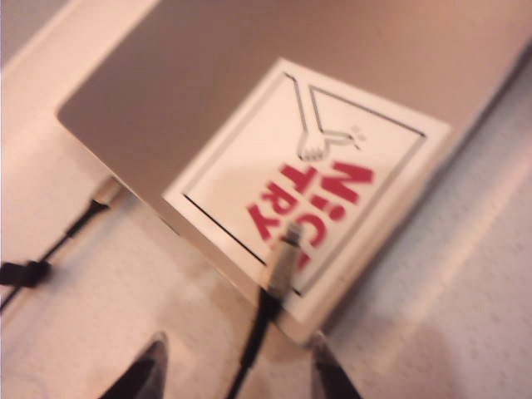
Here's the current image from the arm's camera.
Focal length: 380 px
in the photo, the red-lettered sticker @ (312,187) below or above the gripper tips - above
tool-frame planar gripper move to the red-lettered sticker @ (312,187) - 2.4cm right, 1.1cm up
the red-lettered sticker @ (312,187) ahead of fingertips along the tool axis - 7.0cm
